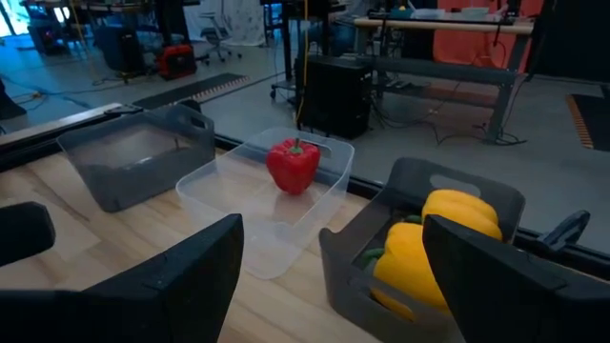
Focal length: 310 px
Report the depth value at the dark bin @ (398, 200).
40.1 cm
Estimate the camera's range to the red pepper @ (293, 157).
41.2 cm
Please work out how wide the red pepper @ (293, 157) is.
6.9 cm
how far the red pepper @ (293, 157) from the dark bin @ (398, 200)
14.9 cm
